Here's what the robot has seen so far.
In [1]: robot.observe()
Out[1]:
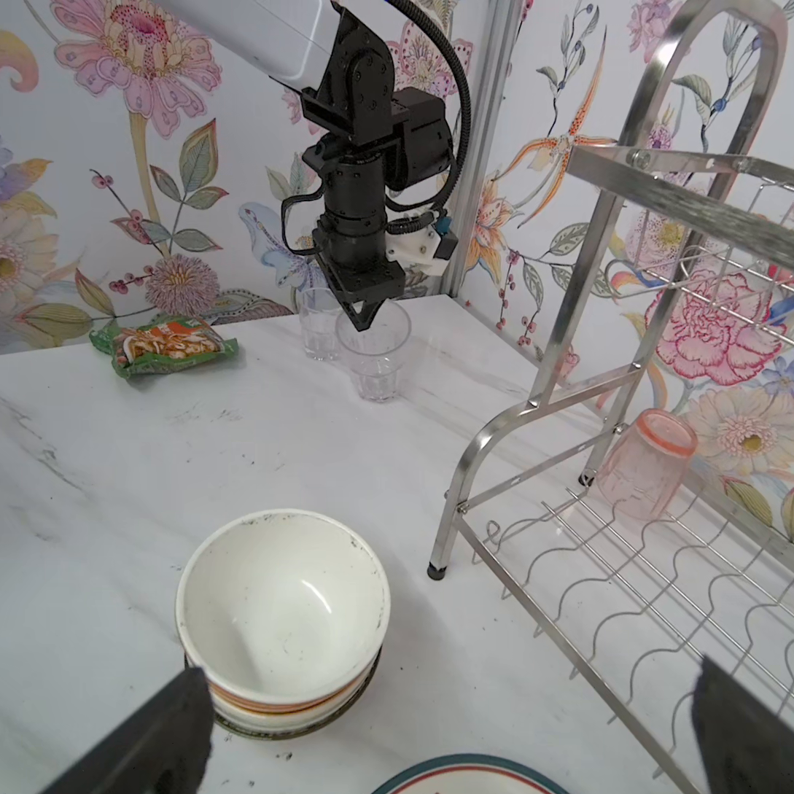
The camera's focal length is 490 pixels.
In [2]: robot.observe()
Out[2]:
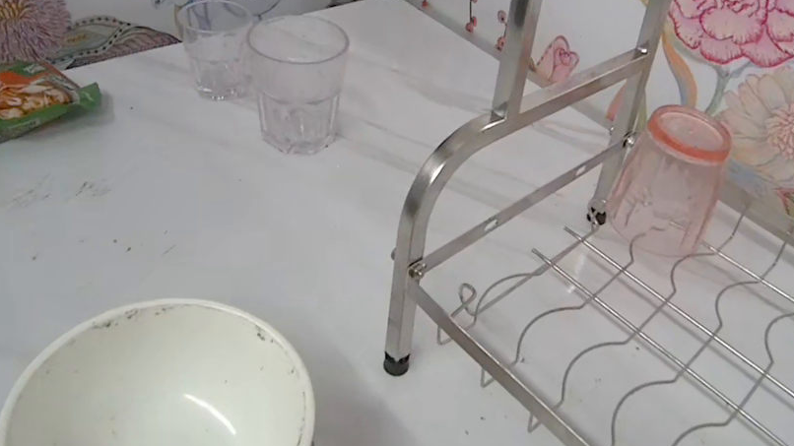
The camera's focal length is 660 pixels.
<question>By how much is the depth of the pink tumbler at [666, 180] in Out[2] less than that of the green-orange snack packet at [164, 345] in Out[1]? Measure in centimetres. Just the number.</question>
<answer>10.6</answer>
